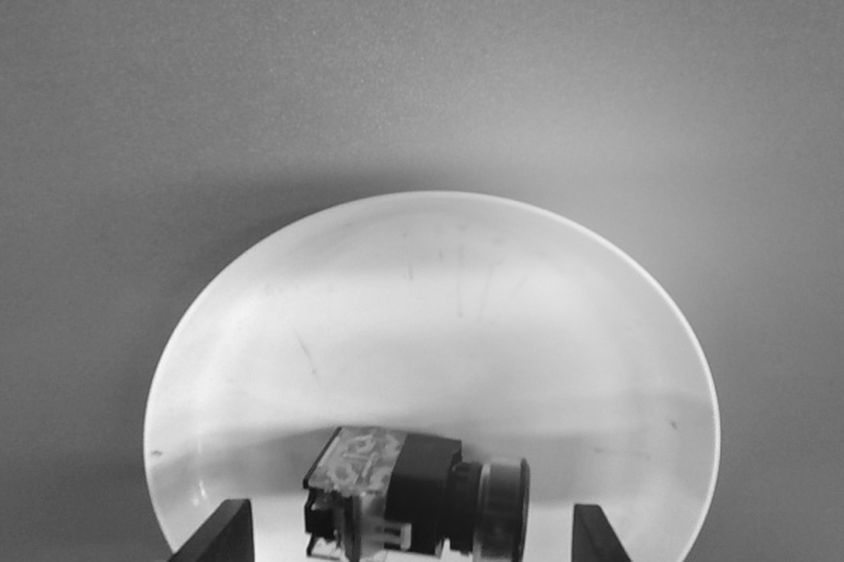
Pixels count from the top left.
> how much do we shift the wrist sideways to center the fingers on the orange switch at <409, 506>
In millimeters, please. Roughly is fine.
left 2
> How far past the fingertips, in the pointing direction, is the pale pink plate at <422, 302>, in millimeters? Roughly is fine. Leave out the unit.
19
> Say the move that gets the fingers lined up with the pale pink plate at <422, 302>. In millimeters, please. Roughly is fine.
right 1, up 63
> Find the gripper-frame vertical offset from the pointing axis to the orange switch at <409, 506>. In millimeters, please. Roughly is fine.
up 5
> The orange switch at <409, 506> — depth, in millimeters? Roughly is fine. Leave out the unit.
159
